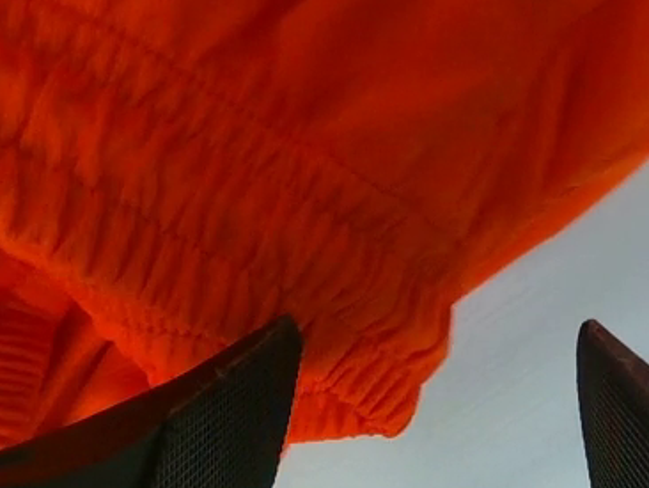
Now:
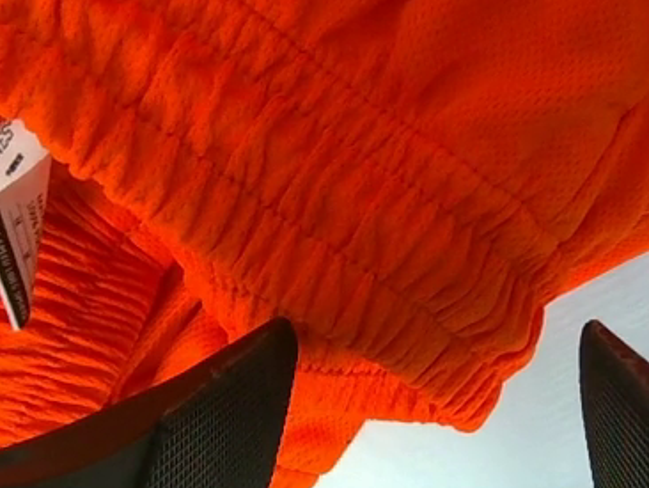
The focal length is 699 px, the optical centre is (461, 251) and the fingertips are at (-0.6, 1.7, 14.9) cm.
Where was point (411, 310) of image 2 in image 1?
[314, 315]
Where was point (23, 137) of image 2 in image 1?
out of view
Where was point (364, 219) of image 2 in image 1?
[265, 234]
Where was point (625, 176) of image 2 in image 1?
[508, 174]
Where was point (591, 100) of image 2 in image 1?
[469, 105]
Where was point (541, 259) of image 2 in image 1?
[439, 259]
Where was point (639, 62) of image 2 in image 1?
[511, 67]
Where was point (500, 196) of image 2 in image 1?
[390, 201]
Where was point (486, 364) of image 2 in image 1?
[398, 363]
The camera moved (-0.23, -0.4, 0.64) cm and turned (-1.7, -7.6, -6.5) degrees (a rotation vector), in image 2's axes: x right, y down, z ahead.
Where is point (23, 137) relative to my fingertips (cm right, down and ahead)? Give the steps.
In image 1: out of view, so can't triangulate
Estimated depth ≈ 14.2 cm
Right of the camera = (x − centre x) × depth / focal length = (23 − 461) × 14.2 / 699 = -8.9 cm
Down from the camera = (y − centre y) × depth / focal length = (137 − 251) × 14.2 / 699 = -2.3 cm
From the fingertips = (right, down, depth) − fingertips = (-8.9, -2.3, 14.2) − (-0.6, 1.7, 14.9) = (-8.3, -4.0, -0.7) cm
Between the fingers? no
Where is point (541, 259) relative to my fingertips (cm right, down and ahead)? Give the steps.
In image 1: (439, 259)
Lens distortion: small
Without the rotation = (439, 259) rotated by (1.7, 7.6, 6.5) degrees = (532, 241)
Shift in y = 241 − 259 = -18 px
Pixels from centre = 241 − 251 = -10 px
Depth = (focal length × move down − pixels from centre × move ahead) / shift = (699 × (-0.4) − (-10) × 0.64) / (-18) = (-279.6 − (-6.4)) / (-18) = -273.2 / (-18) = 15.2 cm
Right of the camera = (x − centre x) × depth / focal length = (541 − 461) × 15.2 / 699 = 1.7 cm
Down from the camera = (y − centre y) × depth / focal length = (259 − 251) × 15.2 / 699 = 0.2 cm
From the fingertips = (right, down, depth) − fingertips = (1.7, 0.2, 15.2) − (-0.6, 1.7, 14.9) = (2.3, -1.5, 0.3) cm
Between the fingers? maybe
